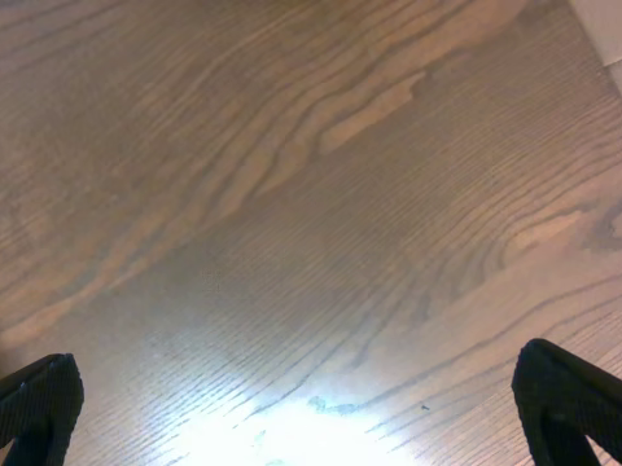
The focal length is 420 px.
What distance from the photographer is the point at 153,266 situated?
14.20 inches

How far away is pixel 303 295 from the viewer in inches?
14.99

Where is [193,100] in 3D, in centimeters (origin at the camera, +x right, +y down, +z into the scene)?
(-10.3, -11.7, 36.2)

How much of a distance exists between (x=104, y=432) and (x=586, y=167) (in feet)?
1.672

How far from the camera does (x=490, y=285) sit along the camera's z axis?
1.335ft

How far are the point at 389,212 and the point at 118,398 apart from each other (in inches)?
11.55

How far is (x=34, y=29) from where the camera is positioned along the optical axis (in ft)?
1.118

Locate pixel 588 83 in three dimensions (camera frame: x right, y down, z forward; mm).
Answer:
(264, -143, 416)

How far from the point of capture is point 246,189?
1.216 ft

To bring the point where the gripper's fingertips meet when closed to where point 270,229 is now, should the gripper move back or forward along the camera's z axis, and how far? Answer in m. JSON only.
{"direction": "forward", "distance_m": 0.280}

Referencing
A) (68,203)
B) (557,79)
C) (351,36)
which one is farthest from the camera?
(557,79)

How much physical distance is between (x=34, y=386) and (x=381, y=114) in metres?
0.362

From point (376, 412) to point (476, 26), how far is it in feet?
1.214

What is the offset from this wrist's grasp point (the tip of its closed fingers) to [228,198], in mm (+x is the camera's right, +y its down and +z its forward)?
(-66, -65, 274)

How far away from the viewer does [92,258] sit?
13.89 inches

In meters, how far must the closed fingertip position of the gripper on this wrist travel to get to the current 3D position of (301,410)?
0.316

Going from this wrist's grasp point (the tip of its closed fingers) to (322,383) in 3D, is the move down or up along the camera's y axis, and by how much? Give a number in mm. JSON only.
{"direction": "down", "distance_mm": 103}

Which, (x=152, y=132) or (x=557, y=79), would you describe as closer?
(x=152, y=132)

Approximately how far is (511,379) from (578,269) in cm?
39.1

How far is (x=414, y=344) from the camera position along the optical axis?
15.65 inches

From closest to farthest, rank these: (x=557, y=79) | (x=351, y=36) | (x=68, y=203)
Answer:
1. (x=68, y=203)
2. (x=351, y=36)
3. (x=557, y=79)

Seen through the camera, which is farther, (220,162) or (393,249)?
(393,249)

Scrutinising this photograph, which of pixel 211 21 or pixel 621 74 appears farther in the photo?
pixel 621 74

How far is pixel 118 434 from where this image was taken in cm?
36.0

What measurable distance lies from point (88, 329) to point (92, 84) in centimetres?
21.3

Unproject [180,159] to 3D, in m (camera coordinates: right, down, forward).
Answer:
(-0.114, -0.064, 0.362)

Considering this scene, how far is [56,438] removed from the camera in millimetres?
81
